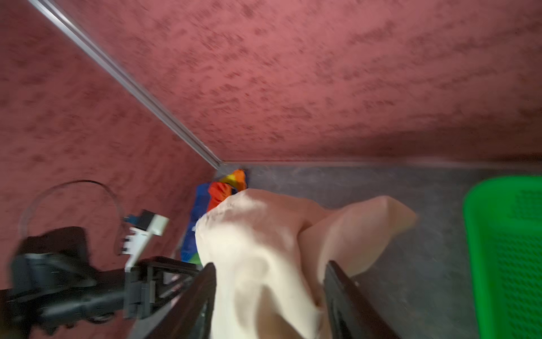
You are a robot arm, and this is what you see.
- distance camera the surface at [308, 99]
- 45.9 cm
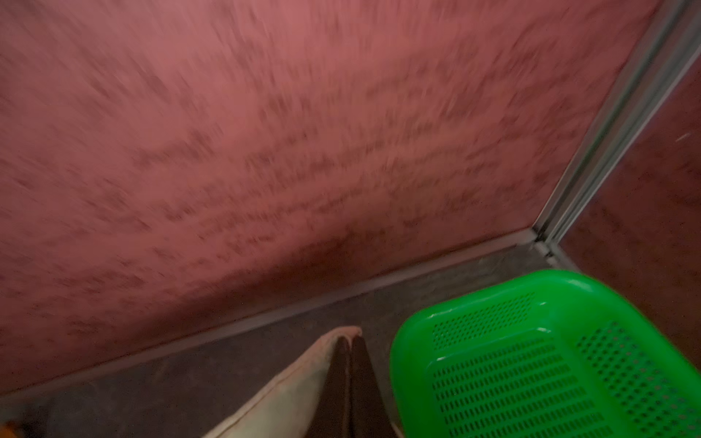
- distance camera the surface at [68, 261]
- 26.6 cm
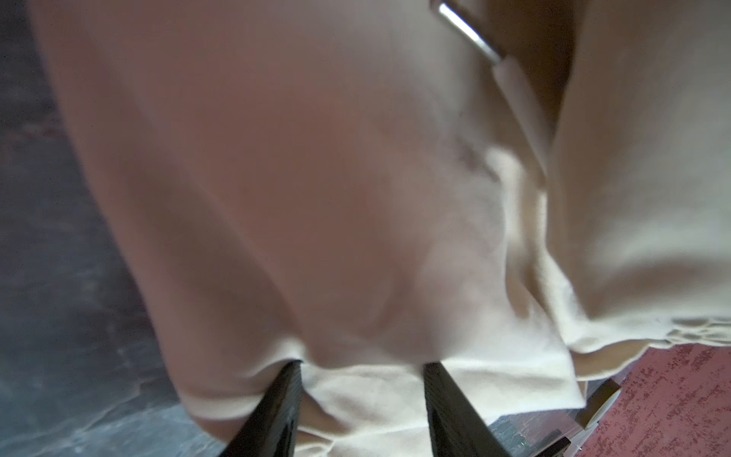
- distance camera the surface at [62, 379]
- 6.4 cm
